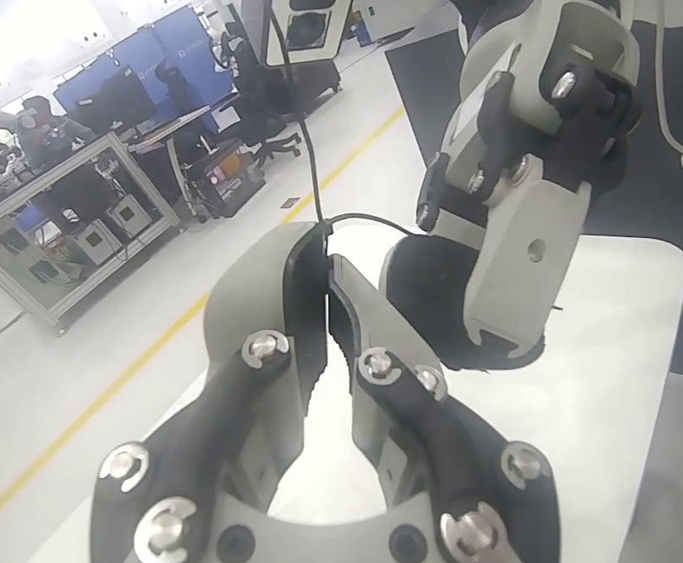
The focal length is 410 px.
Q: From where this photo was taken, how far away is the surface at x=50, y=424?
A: 211.7 cm
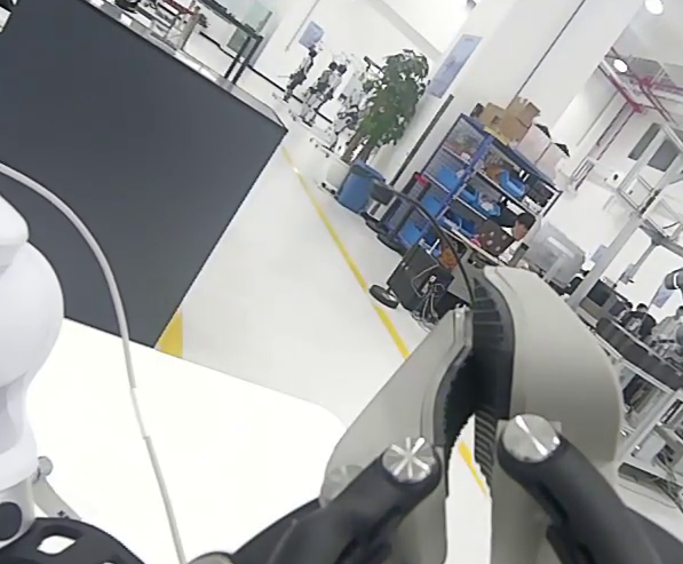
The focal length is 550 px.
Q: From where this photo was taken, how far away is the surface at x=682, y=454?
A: 450.7 cm
